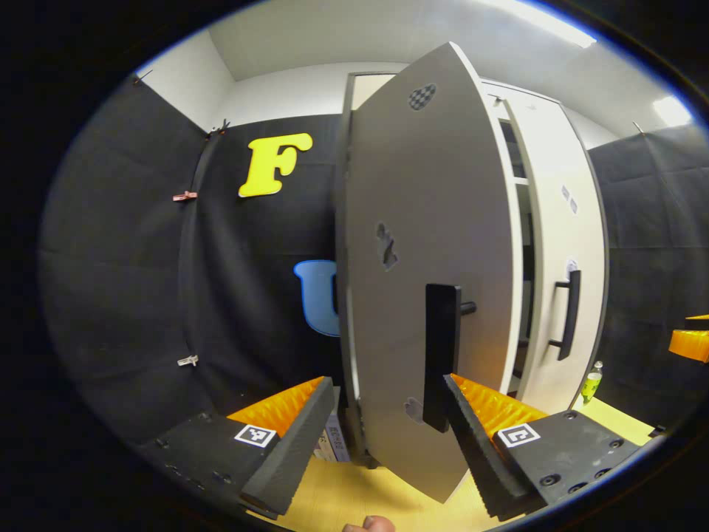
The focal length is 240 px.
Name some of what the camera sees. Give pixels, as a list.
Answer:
- bottle [591, 383]

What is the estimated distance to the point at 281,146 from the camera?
0.844m

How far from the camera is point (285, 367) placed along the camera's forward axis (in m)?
0.841

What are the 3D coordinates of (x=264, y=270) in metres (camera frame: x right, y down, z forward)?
(-0.337, 0.019, 0.839)

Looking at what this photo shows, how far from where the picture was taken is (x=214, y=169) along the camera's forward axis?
2.618ft

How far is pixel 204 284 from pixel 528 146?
3.320 feet

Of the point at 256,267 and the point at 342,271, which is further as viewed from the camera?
the point at 256,267

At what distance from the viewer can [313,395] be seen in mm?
115

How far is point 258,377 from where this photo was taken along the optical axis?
0.813m

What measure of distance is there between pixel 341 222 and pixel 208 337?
781 mm

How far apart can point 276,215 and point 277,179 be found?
6.51 inches

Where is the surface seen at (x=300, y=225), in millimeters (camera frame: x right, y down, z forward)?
(-204, -168, 851)

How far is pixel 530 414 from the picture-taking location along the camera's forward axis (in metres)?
0.064

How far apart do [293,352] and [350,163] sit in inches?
30.94

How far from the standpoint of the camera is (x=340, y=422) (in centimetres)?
50.1

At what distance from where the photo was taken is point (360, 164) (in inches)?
13.92

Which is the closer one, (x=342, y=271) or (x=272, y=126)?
(x=342, y=271)

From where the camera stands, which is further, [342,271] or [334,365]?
[334,365]
